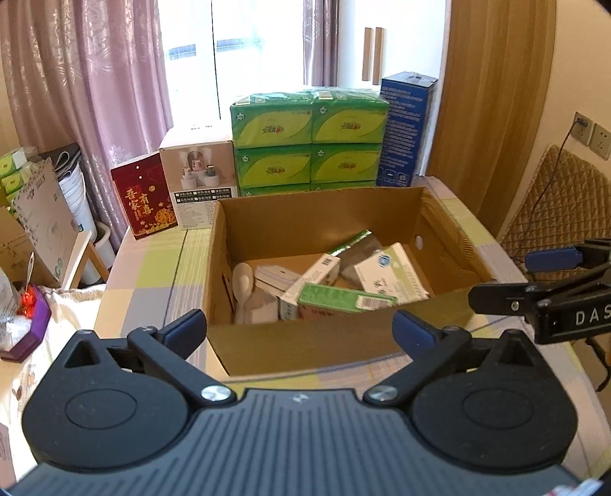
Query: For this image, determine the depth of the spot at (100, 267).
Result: 1183 millimetres.
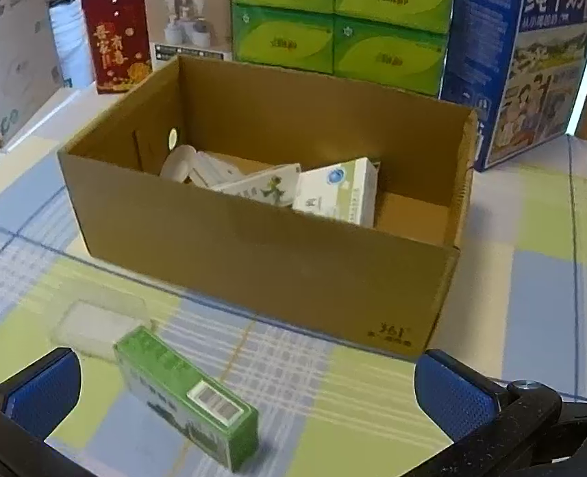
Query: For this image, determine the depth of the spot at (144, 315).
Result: 445 millimetres.
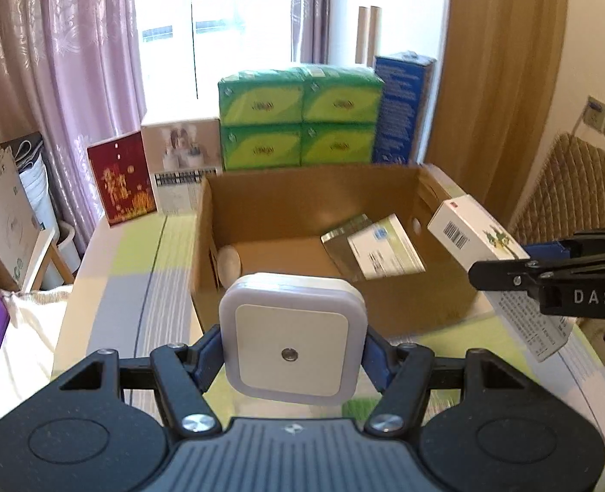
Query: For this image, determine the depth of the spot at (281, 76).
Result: 442 millimetres.
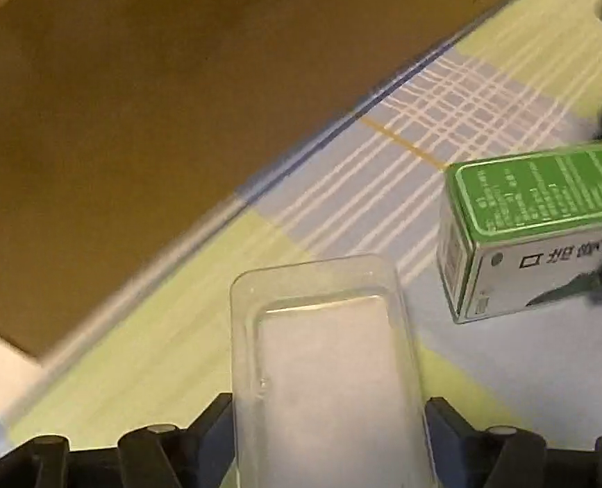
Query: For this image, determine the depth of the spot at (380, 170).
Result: 219 millimetres.
